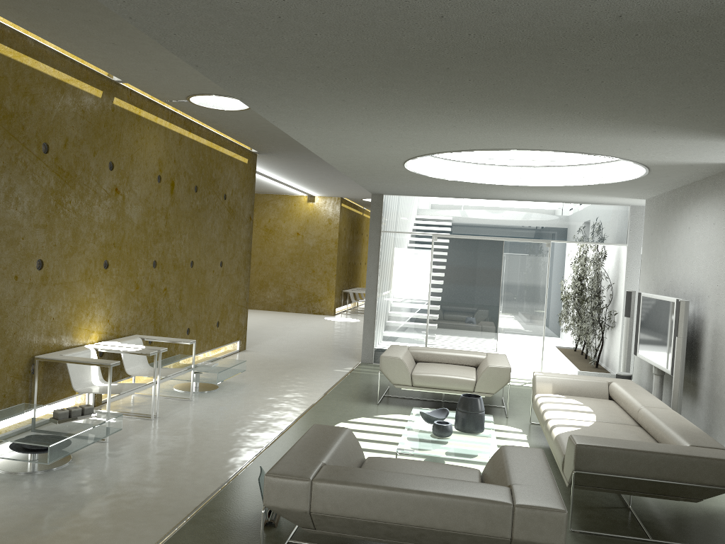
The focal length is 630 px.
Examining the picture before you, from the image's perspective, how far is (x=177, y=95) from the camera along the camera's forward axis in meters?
6.76

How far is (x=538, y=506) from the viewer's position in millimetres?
2946

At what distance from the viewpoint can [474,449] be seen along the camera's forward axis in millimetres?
5050

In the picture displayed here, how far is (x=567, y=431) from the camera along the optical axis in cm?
491

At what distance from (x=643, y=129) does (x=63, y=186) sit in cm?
483

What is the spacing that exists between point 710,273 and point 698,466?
274cm

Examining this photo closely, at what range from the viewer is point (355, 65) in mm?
3332

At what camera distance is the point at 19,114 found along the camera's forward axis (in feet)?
16.6

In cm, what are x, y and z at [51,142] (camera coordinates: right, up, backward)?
(-270, 112, -545)

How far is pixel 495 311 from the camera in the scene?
9643 mm

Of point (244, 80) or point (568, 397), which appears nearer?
point (244, 80)

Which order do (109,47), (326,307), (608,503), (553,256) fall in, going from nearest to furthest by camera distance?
(608,503) → (109,47) → (553,256) → (326,307)

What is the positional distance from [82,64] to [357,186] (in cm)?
909

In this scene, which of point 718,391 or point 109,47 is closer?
point 109,47

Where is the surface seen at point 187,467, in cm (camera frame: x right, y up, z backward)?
(-134, -149, -479)

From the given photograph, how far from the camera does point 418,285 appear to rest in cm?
988

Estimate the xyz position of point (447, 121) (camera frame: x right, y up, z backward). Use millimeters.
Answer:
(615, 1084, -4523)

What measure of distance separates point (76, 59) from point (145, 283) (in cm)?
255

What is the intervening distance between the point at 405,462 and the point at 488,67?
2.38 meters

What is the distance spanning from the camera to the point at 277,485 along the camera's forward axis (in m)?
3.14

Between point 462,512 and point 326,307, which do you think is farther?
point 326,307

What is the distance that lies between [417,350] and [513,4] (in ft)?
19.1

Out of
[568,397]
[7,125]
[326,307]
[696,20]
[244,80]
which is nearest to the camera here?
[696,20]
